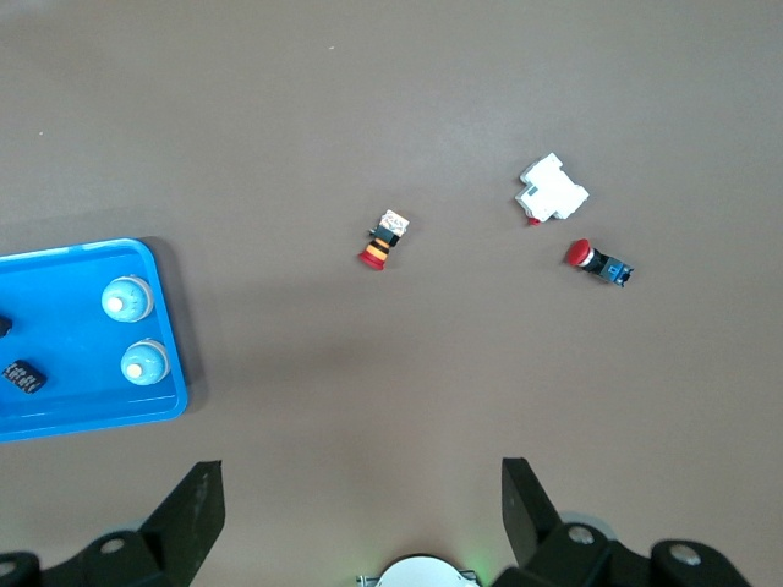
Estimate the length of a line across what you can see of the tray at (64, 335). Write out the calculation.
Physical size ≈ 26.2 cm
Edges: (70, 246), (95, 428)
Size in the image = √((95 - 70)² + (428 - 246)²) = 184 px
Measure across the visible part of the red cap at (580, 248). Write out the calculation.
Physical size ≈ 3.7 cm
Edges: (570, 264), (587, 240)
Size in the image = √((587 - 570)² + (264 - 240)²) = 29 px
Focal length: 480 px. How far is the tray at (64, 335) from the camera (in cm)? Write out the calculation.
Depth = focal length · physical size / size in the image = 480 · 26.2 / 184 = 68.3 cm
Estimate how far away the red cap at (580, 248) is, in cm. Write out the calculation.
Depth = focal length · physical size / size in the image = 480 · 3.7 / 29 = 61.2 cm
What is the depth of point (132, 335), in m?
0.678
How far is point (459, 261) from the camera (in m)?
0.651
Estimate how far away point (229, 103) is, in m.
0.618
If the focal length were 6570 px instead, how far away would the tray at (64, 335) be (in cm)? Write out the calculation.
Depth = focal length · physical size / size in the image = 6570 · 26.2 / 184 = 935.5 cm
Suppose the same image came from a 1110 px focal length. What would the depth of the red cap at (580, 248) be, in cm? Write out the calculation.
Depth = focal length · physical size / size in the image = 1110 · 3.7 / 29 = 141.6 cm
